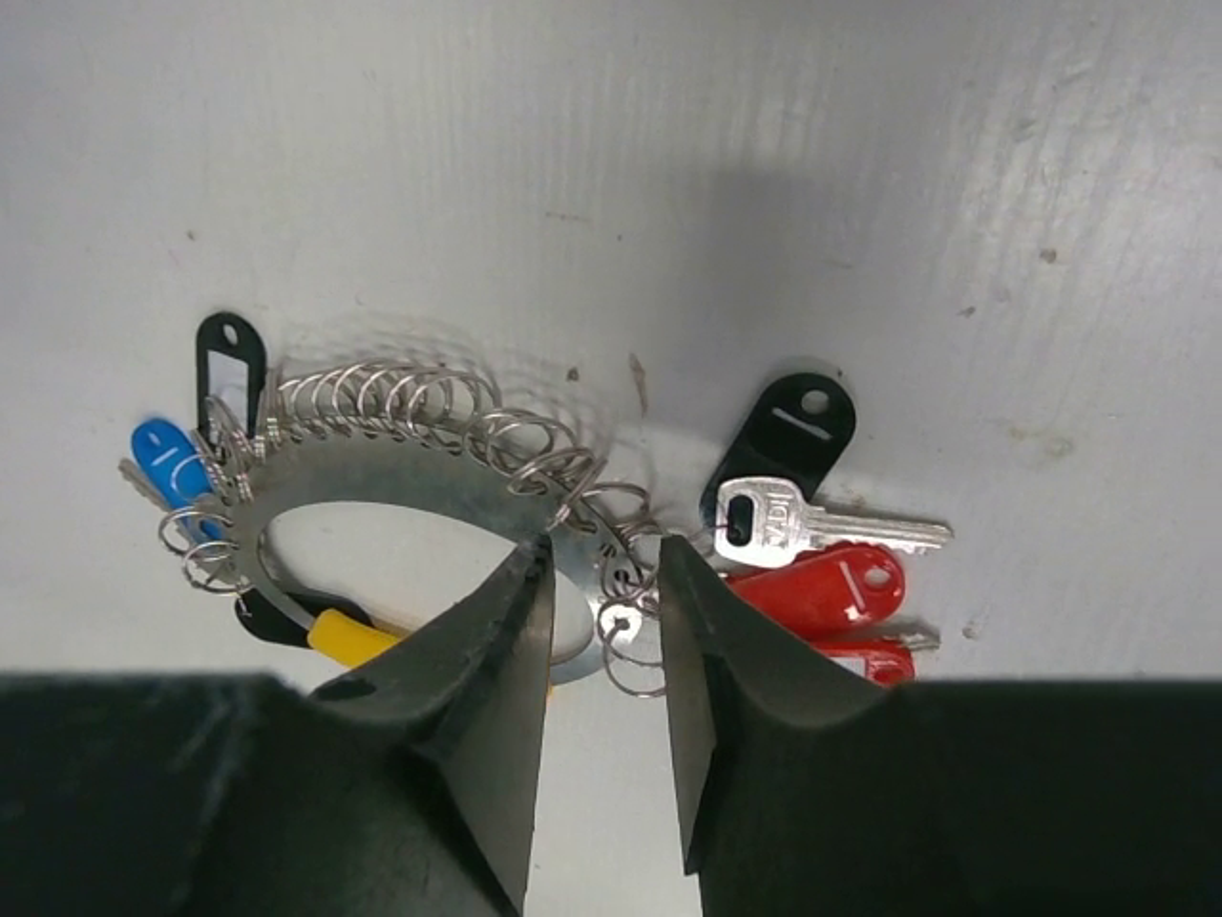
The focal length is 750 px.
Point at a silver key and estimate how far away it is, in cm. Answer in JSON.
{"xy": [791, 526], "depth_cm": 17.6}
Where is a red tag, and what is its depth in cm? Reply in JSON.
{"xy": [846, 587], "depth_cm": 17.8}
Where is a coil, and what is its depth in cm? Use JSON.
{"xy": [430, 405], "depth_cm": 19.6}
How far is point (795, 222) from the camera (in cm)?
14.9
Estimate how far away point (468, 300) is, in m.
0.18
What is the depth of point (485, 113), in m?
0.16
